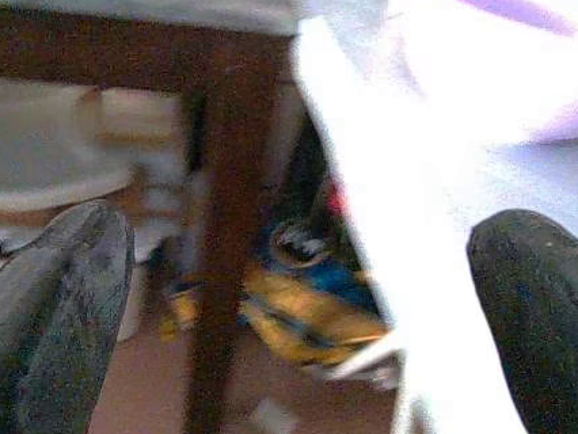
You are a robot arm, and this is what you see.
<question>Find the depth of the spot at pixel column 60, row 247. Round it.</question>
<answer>Approx. 7 cm.</answer>
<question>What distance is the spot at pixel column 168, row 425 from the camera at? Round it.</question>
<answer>Approx. 89 cm.</answer>
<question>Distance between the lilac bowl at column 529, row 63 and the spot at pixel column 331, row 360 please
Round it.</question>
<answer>Approx. 67 cm.</answer>
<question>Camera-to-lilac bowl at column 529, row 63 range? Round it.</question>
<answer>Approx. 26 cm.</answer>
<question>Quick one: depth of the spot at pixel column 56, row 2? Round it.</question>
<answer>Approx. 41 cm.</answer>
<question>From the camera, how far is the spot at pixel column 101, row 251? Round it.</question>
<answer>Approx. 8 cm.</answer>
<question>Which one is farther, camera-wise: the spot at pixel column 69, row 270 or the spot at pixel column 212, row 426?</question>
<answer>The spot at pixel column 212, row 426.</answer>
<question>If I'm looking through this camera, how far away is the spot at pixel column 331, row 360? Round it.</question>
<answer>Approx. 86 cm.</answer>
